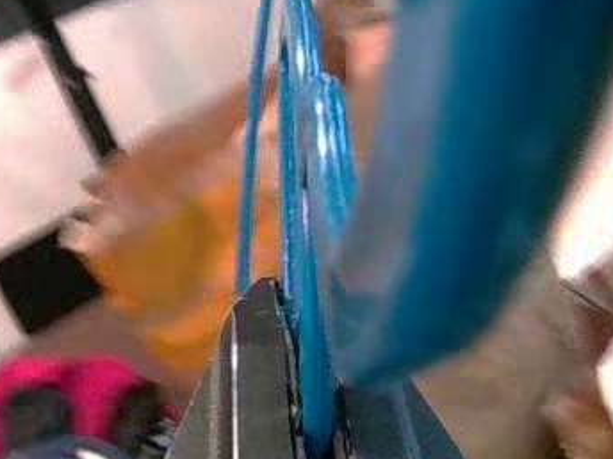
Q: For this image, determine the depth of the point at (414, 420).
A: 8 cm
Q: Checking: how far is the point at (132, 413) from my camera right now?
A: 45 cm
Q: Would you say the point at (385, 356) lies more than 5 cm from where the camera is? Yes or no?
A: yes
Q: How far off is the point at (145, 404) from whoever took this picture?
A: 45 cm
